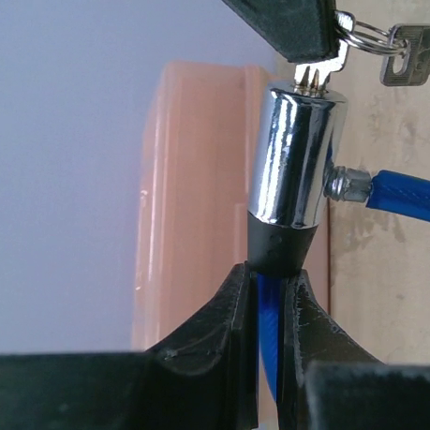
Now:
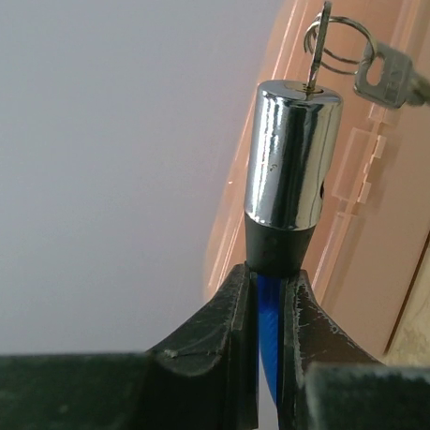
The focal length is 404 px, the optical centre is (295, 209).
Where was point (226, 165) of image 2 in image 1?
[129, 275]
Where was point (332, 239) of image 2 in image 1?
hidden
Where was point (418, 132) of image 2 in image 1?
hidden
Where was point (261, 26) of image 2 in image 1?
[131, 142]
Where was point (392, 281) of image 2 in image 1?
hidden
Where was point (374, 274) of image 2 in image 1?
hidden
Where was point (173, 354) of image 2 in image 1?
on the gripper
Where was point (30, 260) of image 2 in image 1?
out of view
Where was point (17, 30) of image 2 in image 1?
out of view
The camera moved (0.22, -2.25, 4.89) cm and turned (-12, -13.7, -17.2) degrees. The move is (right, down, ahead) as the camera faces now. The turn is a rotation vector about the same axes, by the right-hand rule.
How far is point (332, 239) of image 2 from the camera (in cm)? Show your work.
Match in image 1: hidden, so can't triangulate
Depth ≈ 39.9 cm
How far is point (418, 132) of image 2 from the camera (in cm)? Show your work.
Match in image 1: hidden, so can't triangulate
Depth ≈ 40.4 cm
